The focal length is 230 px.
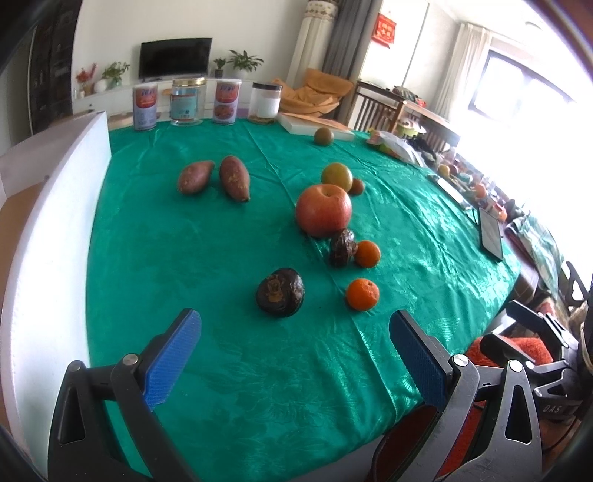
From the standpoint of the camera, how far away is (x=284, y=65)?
2.296 metres

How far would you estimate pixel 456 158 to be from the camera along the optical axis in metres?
0.953

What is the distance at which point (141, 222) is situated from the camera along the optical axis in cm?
23.2

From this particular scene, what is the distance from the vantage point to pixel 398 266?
0.910ft

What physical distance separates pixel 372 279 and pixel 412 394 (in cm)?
13.7

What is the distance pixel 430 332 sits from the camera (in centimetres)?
21.3

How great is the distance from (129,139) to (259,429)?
572mm

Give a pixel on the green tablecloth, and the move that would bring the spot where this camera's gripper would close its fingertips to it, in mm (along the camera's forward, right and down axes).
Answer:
(222,389), offset (9, -52, 72)

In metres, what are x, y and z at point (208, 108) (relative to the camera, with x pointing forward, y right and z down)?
(0.503, -0.227, -0.368)

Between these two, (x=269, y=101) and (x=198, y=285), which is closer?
(x=198, y=285)

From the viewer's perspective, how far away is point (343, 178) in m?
0.337

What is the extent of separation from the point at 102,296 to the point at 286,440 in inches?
7.99

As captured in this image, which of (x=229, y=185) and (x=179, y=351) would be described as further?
(x=229, y=185)

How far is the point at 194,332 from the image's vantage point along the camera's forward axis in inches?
3.99

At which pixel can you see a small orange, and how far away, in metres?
(368,253), 0.245 metres

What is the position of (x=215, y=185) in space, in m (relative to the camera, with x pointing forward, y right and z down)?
(0.312, -0.113, -0.087)

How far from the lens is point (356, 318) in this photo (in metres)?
0.210

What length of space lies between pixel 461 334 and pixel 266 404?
24.6 cm

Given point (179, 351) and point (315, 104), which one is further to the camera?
point (315, 104)
